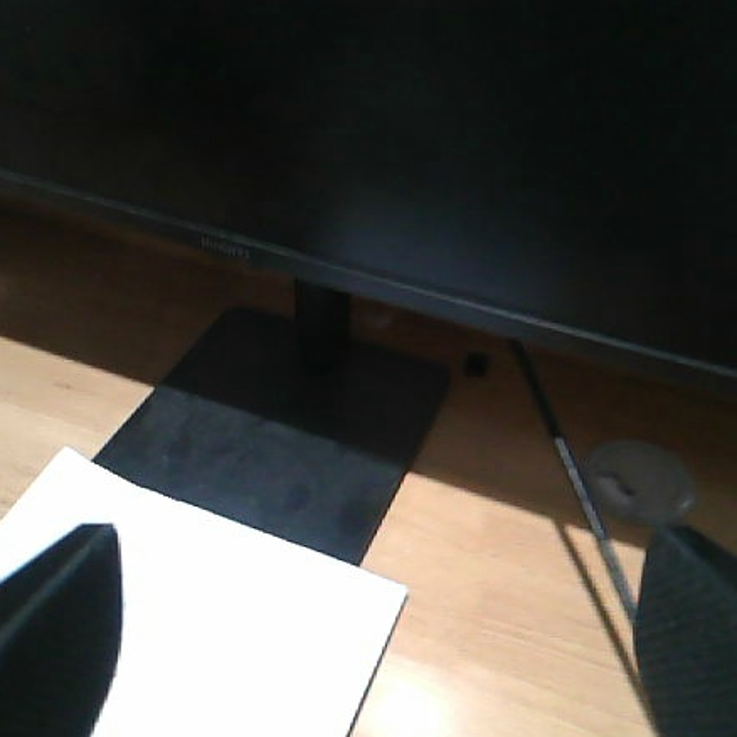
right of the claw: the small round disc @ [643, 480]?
yes
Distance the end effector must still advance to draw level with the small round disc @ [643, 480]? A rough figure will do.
34cm
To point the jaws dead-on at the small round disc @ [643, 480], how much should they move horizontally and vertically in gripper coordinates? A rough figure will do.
16cm to the right, 17cm down
